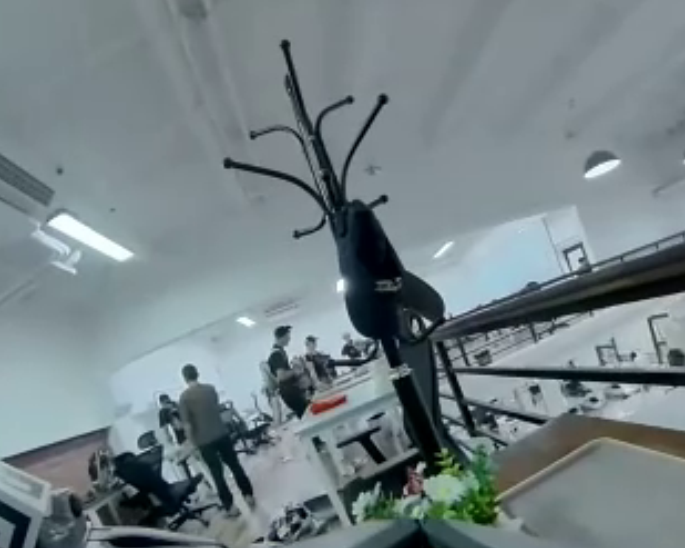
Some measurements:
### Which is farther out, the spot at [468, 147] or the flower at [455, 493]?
The spot at [468, 147]

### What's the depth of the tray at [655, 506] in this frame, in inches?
8.0 inches

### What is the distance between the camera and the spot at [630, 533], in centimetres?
19.3 centimetres

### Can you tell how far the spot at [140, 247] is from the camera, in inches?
171.3 inches

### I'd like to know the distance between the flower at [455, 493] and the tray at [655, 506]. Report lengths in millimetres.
255 millimetres

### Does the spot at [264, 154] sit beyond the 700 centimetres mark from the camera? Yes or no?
No

